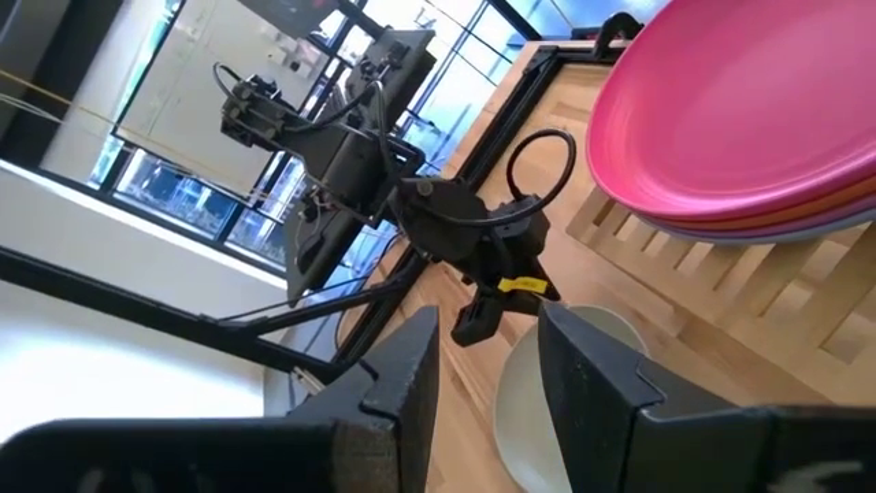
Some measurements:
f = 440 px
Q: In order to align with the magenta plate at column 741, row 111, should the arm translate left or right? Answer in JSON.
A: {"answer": "right"}
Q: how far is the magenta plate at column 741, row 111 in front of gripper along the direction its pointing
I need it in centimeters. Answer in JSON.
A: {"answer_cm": 15}
